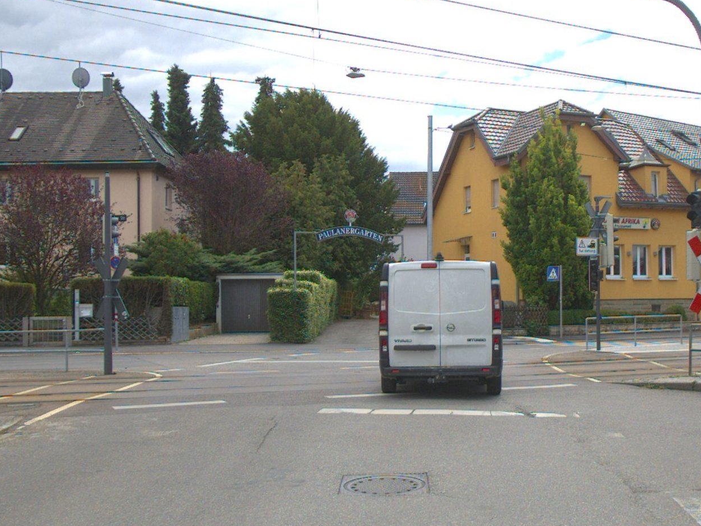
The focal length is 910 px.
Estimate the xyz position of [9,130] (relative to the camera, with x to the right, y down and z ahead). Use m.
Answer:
(-16.81, -6.23, 46.77)

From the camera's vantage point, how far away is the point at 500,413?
11.5 meters

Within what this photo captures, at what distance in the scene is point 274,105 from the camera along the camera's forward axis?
55.4 meters

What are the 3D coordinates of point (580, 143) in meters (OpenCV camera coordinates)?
(10.93, -5.42, 42.71)

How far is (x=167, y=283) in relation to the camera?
32942 mm

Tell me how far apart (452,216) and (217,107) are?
28074 millimetres

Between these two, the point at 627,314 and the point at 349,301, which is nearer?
the point at 627,314

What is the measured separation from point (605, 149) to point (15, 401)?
3507cm

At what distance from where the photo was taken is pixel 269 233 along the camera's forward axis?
43350 millimetres

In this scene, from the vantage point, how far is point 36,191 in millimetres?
35967

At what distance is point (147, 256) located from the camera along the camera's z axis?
39.2 m

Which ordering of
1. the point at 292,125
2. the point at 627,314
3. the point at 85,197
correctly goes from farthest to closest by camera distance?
1. the point at 292,125
2. the point at 627,314
3. the point at 85,197

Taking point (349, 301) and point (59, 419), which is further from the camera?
point (349, 301)

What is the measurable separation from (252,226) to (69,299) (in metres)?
9.88

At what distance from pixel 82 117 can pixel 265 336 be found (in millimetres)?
17116

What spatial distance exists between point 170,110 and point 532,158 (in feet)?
126

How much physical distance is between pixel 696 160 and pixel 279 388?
38.9 meters

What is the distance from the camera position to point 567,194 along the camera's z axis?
40.9m

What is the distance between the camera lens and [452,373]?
1280 centimetres

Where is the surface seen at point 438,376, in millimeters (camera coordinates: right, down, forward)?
(1235, 1528, 12790)

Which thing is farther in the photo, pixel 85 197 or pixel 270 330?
pixel 270 330

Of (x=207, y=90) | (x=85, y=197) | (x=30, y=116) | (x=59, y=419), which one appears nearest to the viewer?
(x=59, y=419)

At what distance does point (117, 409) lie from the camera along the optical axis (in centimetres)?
1208
